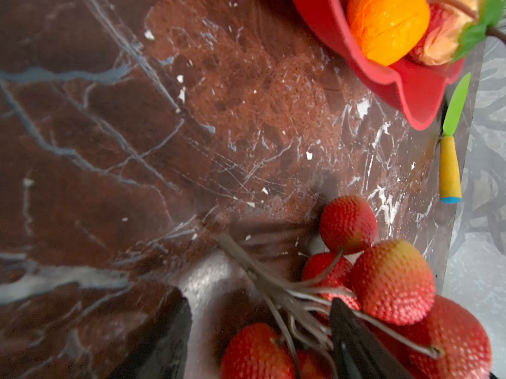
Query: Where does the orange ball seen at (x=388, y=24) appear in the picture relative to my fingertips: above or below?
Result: above
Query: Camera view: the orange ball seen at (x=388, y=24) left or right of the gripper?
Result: right
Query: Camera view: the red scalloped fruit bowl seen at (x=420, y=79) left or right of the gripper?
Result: right
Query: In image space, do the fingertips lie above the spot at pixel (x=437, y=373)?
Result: yes
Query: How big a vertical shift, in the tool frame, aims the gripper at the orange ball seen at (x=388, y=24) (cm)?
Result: 11.1 cm up
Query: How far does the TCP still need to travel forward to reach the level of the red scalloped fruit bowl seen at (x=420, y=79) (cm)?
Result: 9.8 cm
